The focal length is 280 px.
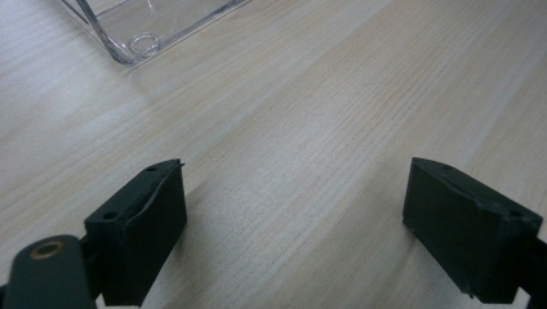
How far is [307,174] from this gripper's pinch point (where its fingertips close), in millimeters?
5

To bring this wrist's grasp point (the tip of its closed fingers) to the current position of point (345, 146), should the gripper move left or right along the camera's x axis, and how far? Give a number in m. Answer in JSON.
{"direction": "right", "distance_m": 0.022}

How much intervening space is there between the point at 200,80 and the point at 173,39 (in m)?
0.036

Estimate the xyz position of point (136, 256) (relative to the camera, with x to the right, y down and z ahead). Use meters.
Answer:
(-0.030, 0.023, 0.062)

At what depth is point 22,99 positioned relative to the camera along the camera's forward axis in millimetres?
133

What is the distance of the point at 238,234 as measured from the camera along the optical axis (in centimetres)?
10.3

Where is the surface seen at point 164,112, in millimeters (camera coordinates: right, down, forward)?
(-51, -20, 130)

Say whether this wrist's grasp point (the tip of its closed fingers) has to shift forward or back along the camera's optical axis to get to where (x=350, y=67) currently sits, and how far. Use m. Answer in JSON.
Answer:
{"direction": "forward", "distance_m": 0.032}

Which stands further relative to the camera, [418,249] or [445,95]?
[445,95]

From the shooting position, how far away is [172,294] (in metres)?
0.093

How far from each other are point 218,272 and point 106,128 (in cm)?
8.3

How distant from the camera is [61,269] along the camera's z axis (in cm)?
4.9

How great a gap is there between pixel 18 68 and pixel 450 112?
0.712 feet

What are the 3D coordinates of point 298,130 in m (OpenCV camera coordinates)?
(0.011, -0.011, 0.126)

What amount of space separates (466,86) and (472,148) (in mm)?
37

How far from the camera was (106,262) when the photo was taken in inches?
2.31

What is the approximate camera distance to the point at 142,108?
13.1 centimetres

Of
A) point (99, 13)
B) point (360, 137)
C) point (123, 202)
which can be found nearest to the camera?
point (123, 202)

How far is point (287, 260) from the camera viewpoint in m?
0.099

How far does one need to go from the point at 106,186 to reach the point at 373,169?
10.9 cm

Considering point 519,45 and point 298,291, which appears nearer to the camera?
point 298,291

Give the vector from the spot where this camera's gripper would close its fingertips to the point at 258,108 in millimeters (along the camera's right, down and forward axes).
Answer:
(-17, -29, 18)

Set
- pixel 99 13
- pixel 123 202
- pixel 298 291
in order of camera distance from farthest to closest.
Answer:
pixel 99 13, pixel 298 291, pixel 123 202

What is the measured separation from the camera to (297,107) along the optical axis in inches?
5.21

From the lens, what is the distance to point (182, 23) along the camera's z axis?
160 mm

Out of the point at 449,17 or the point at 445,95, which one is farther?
the point at 449,17
